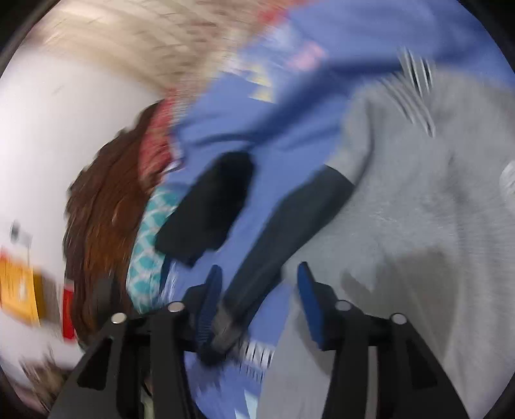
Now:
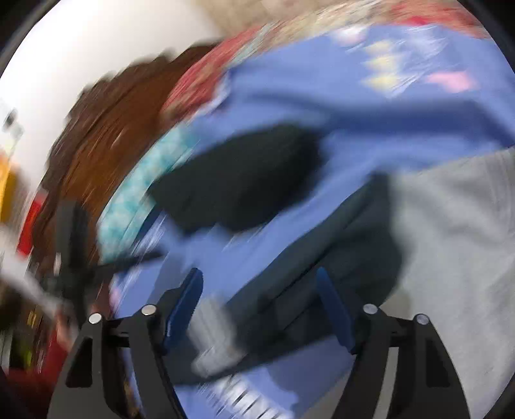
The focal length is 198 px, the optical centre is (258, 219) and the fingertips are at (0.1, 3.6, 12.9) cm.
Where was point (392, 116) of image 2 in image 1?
[283, 111]
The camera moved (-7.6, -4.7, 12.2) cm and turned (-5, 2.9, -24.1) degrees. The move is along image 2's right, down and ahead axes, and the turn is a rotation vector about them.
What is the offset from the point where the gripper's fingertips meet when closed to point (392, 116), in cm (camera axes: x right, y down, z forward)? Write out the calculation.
Match in image 1: (283, 111)
Lens distortion: too large to triangulate
Estimated depth: about 20.1 cm
Right of the camera: about 18.9 cm
Down from the camera: about -14.4 cm
Offset = (right, down, depth) - fingertips = (18.9, -14.4, 20.1) - (0.1, 3.6, 12.9) = (18.8, -18.0, 7.2) cm
Between the fingers? no
